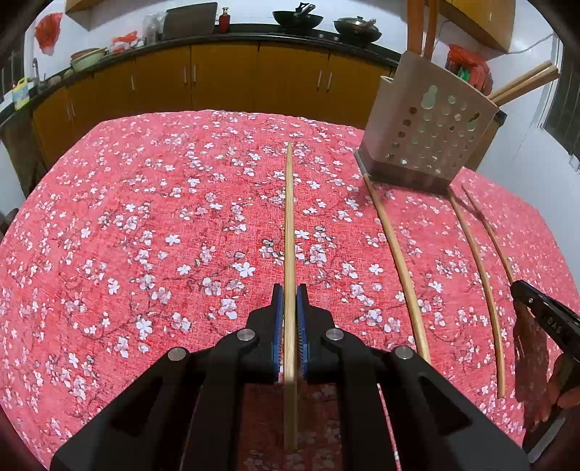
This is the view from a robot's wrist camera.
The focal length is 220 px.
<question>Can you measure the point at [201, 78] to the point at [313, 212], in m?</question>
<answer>1.28</answer>
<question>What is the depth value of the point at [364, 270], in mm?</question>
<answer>150</answer>
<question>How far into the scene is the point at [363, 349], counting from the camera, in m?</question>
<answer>0.07</answer>
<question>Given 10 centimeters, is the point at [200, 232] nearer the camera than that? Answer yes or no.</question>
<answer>No</answer>
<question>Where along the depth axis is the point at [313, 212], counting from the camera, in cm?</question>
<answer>18</answer>
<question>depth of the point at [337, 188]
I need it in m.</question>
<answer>0.21</answer>
